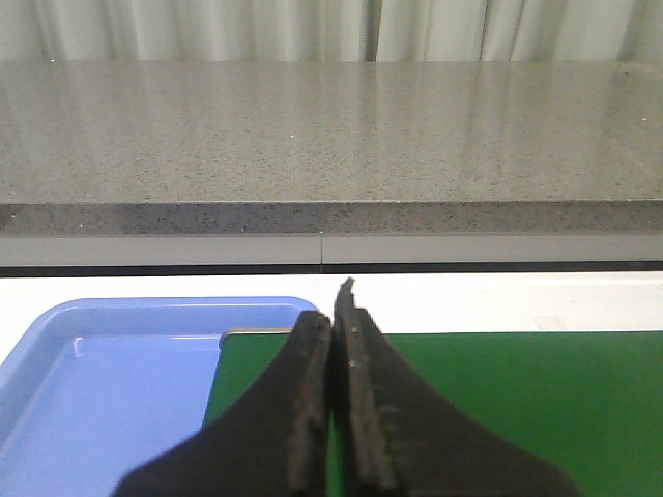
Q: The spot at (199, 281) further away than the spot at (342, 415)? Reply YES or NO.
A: YES.
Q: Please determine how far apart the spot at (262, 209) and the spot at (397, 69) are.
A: 64.1 cm.
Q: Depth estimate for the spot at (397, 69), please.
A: 105.8 cm.
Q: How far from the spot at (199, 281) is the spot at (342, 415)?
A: 50.3 cm.
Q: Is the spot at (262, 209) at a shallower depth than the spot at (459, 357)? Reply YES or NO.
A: NO.
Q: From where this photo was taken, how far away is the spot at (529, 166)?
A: 61.7 cm.
